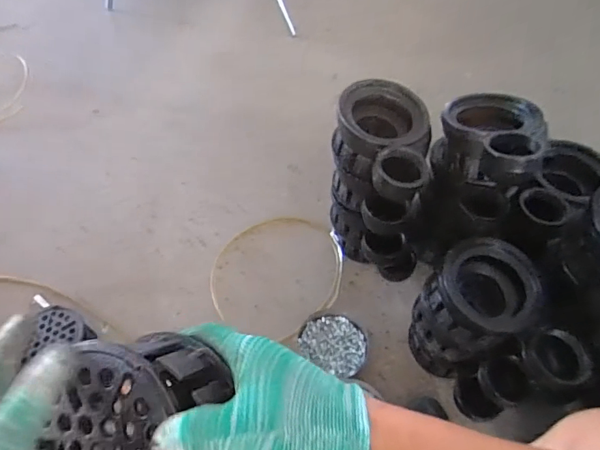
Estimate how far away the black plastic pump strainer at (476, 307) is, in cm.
73.2
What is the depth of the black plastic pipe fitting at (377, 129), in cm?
70.8
